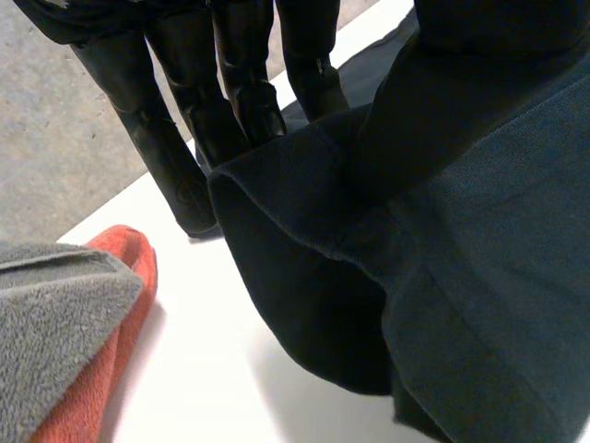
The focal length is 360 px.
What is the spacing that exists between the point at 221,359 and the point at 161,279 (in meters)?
0.137

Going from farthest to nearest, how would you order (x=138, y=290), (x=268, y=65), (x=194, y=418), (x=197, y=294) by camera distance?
(x=268, y=65) → (x=197, y=294) → (x=138, y=290) → (x=194, y=418)

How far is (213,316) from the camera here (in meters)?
0.266

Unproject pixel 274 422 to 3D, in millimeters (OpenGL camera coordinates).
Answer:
(-11, -102, -185)

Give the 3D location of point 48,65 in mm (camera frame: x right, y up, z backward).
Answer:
(-377, 242, -547)

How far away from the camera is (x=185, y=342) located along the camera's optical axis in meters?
0.257

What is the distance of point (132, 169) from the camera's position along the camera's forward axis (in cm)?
65.1

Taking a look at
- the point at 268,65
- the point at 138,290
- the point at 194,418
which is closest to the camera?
the point at 194,418

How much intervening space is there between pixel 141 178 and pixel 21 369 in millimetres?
503

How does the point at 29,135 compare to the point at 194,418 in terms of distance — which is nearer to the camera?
the point at 194,418

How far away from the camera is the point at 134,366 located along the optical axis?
0.262 meters

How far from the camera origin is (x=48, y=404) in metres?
0.193

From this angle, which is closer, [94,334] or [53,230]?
[94,334]

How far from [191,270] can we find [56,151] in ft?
1.401

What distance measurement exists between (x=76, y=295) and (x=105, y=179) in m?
0.473

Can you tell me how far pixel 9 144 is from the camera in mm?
553

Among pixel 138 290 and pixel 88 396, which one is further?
pixel 138 290

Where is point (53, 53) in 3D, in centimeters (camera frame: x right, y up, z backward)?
(-36.9, 25.9, -54.5)

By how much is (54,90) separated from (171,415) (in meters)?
0.560

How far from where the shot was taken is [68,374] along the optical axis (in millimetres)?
202

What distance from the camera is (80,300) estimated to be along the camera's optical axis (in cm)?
22.3

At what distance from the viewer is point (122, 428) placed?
0.225 metres

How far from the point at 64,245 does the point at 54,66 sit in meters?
0.421
